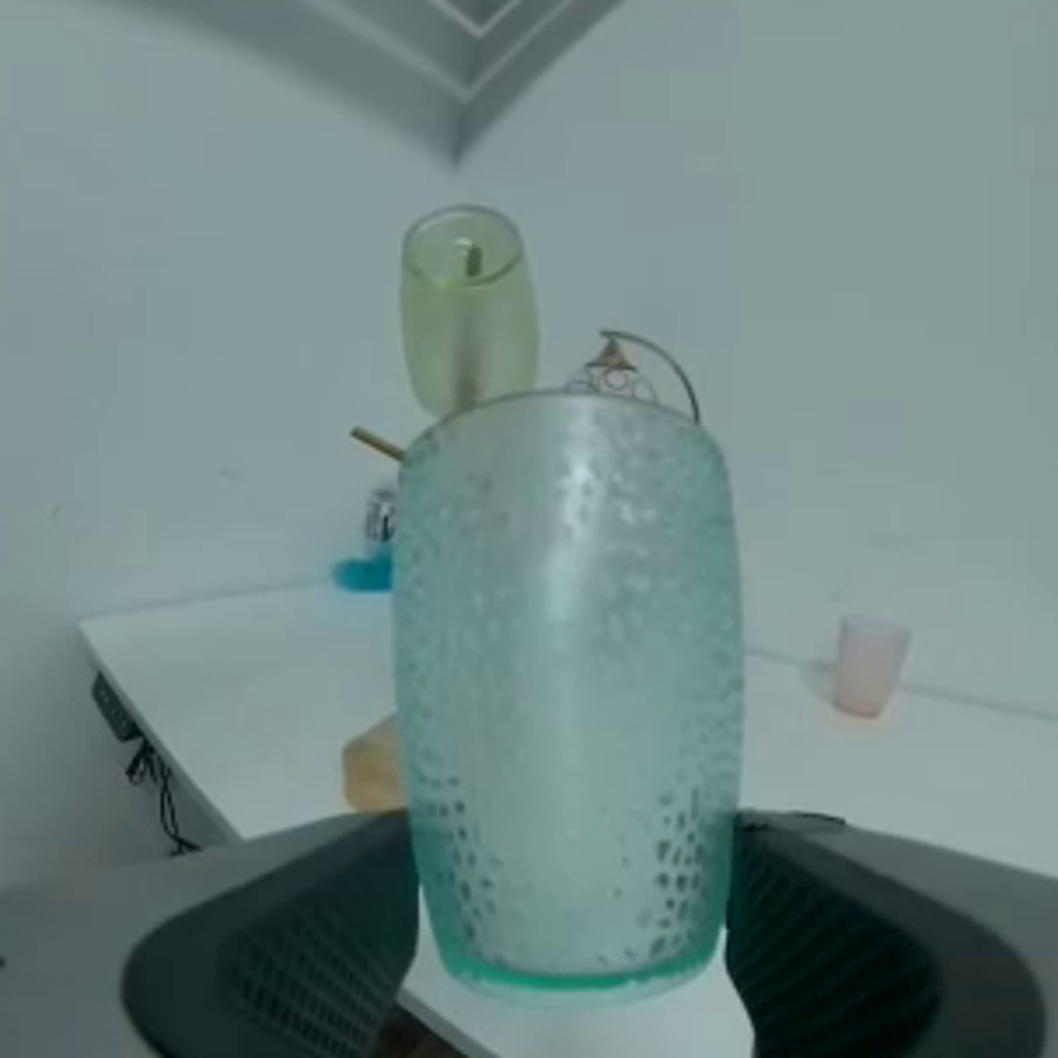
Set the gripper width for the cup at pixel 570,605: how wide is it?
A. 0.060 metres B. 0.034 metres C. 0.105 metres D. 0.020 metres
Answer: A.
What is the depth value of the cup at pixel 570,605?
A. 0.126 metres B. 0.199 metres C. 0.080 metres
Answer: C.
